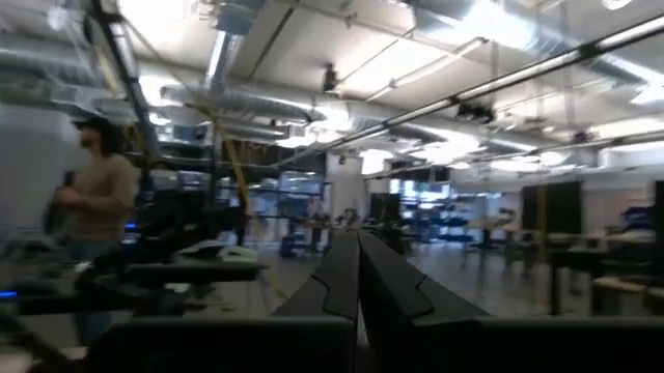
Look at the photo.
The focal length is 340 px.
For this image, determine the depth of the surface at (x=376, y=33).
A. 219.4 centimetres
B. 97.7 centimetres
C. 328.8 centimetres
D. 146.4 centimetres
C.
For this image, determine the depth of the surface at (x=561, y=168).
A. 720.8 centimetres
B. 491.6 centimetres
B.
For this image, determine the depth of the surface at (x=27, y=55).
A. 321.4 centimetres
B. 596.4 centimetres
A.
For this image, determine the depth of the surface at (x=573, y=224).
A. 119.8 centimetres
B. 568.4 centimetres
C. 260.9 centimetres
C.
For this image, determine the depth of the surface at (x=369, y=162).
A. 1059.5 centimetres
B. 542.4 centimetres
B.
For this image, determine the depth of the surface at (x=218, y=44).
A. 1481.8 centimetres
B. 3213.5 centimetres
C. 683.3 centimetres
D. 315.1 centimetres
D.
